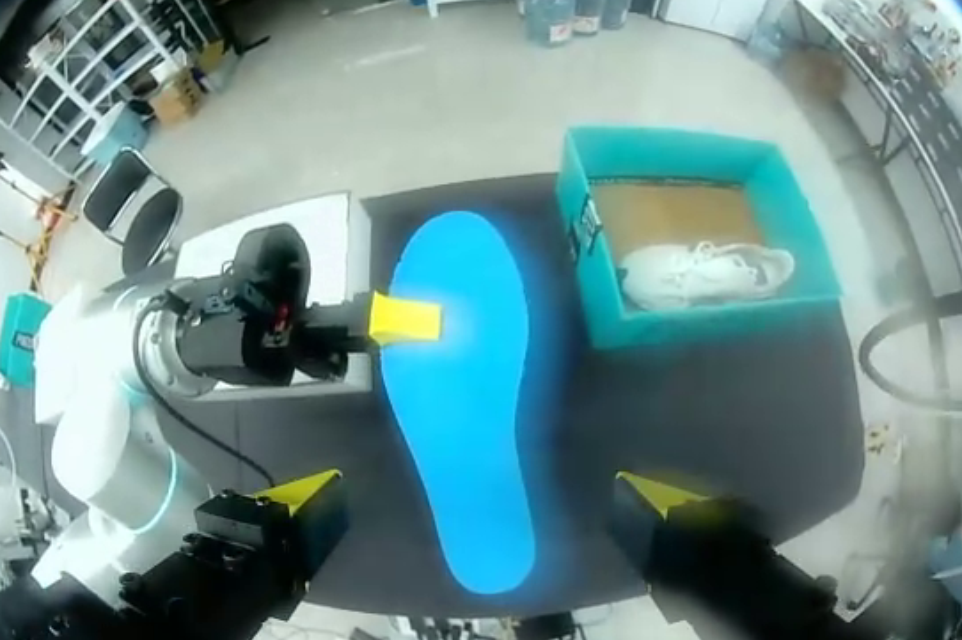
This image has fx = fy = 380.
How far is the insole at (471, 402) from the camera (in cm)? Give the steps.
Real size ≈ 7.2 cm
Endpoints: (390, 405), (516, 401)
Size in pixels = sqrt((516 - 390)^2 + (405 - 401)^2) = 126 px
Distance from the camera = focal length * real size / size in pixels = 380 * 7.2 / 126 = 21.7 cm
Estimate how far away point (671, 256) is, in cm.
46.5
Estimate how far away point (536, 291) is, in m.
0.558
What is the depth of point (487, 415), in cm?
20.6
